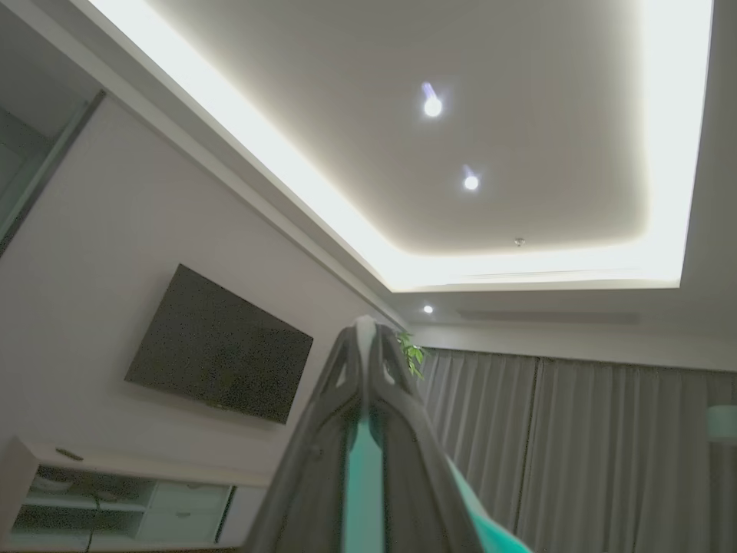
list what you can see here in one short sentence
there's a wall-mounted tv, a white cabinet with drawers and shelves, grey curtains, a bit of green plant, ceiling lights and the gripper in front.
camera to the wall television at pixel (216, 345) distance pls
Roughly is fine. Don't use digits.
Two hundred thirty centimetres
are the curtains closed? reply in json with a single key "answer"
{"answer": "yes"}
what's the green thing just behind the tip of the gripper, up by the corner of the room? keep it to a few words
a leafy plant
